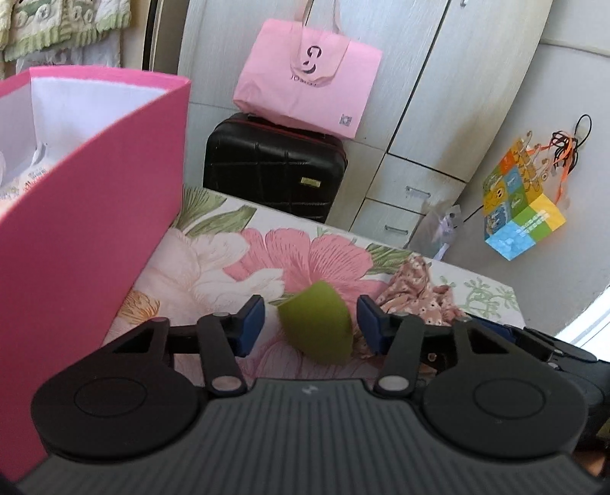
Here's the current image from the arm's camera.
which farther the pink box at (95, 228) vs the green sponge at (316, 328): green sponge
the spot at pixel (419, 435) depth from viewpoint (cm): 4
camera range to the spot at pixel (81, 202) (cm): 9
